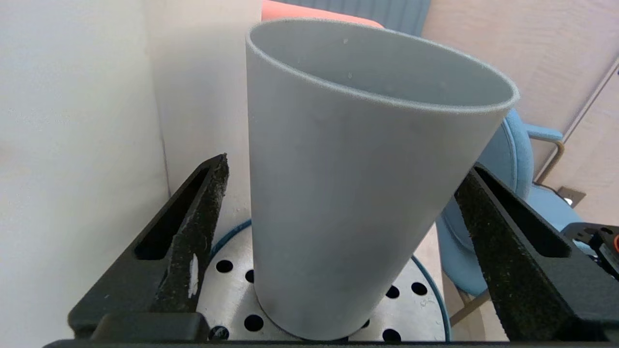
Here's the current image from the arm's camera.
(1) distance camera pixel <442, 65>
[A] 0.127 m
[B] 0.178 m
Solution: [A]
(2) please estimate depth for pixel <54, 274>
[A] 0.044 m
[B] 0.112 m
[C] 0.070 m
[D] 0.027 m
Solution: [B]
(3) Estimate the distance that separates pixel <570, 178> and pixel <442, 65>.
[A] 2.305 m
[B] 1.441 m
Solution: [B]
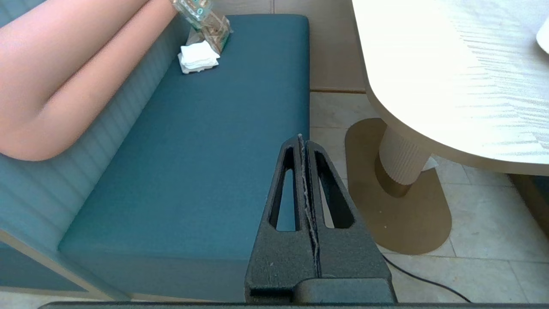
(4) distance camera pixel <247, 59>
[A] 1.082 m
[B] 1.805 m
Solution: [A]
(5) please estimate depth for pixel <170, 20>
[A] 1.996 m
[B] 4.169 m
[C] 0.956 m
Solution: [C]
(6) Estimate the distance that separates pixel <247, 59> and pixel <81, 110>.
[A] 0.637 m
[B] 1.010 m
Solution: [A]
